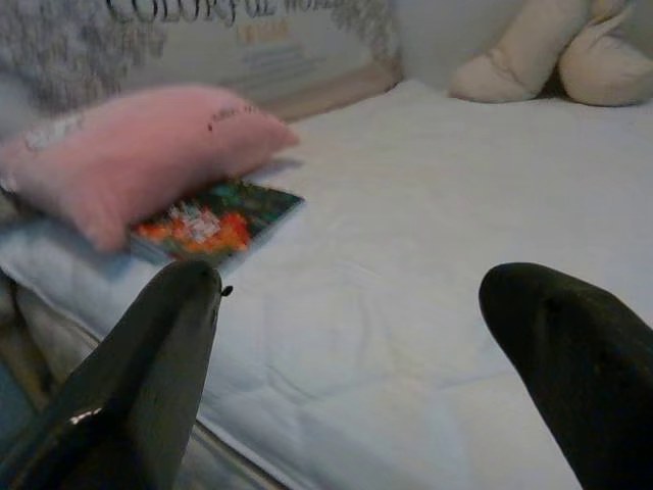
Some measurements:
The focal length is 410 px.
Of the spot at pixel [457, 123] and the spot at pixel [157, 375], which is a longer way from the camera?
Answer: spot at pixel [457, 123]
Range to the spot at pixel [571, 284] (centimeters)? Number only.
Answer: 7.9
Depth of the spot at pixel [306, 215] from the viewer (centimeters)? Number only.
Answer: 56.9
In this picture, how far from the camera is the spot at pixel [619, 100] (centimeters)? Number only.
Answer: 93.9
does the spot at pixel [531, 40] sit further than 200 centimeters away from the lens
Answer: No.
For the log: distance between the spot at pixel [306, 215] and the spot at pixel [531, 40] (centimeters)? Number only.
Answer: 82.3
